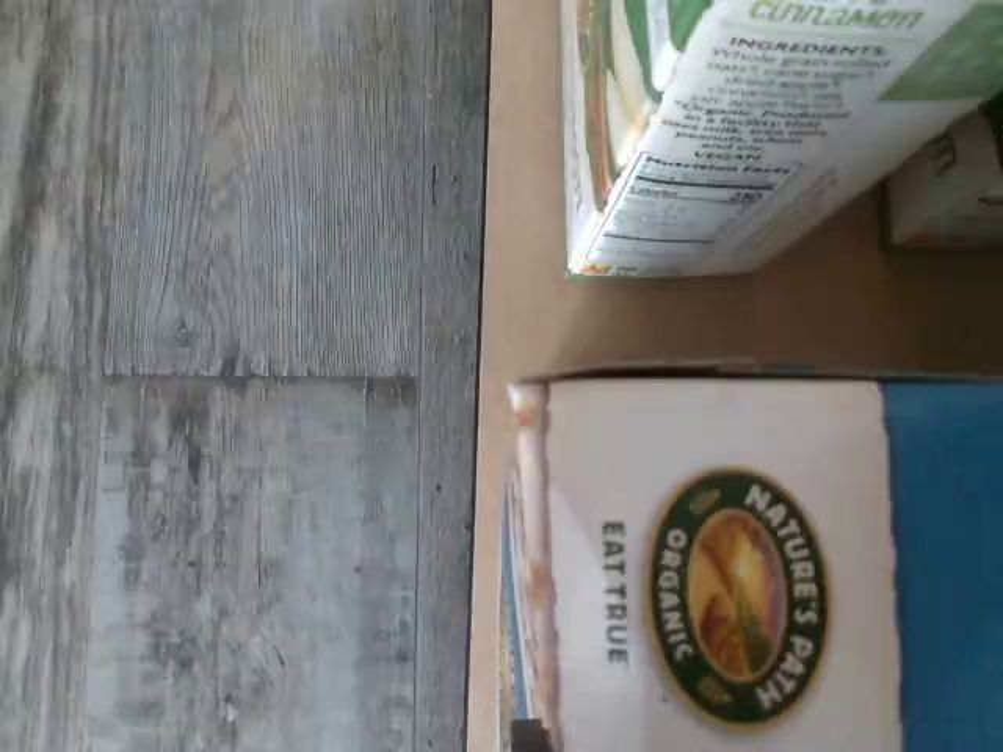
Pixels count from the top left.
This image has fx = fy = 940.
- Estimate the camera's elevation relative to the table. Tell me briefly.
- It's 320mm up.
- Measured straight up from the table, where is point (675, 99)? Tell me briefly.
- Its height is 153mm.
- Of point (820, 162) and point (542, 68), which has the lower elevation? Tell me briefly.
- Point (542, 68) is lower.
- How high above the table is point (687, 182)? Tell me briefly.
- Its height is 109mm.
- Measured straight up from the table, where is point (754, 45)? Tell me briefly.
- Its height is 176mm.
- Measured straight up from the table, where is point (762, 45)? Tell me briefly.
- It's 176mm up.
